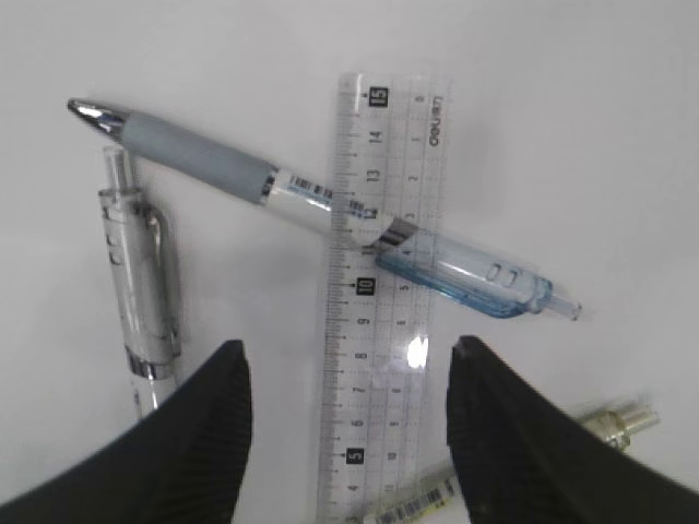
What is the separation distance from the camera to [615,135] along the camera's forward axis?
0.153m

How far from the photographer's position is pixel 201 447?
0.085 metres

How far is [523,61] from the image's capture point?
0.487 ft

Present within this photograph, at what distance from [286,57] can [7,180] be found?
85mm

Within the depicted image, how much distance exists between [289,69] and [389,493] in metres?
0.129

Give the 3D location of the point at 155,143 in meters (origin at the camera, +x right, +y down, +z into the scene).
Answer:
(-0.051, -0.026, 0.141)

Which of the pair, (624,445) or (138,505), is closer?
(138,505)

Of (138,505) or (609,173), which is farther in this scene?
(609,173)

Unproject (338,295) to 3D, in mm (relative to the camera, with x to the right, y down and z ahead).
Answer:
(-4, 16, 155)

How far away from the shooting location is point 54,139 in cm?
14.9

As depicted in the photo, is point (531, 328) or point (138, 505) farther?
point (531, 328)

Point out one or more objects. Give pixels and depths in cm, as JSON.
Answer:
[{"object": "blue pen", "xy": [328, 206], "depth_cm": 14.7}, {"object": "ruler", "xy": [383, 295], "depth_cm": 15.5}]

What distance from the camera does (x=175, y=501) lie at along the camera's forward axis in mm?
72

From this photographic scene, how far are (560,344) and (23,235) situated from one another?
0.161 meters

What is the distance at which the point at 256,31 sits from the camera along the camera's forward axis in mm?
145

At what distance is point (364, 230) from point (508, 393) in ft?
0.219

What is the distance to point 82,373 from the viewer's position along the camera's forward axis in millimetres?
162

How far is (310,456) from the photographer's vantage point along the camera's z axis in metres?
0.168
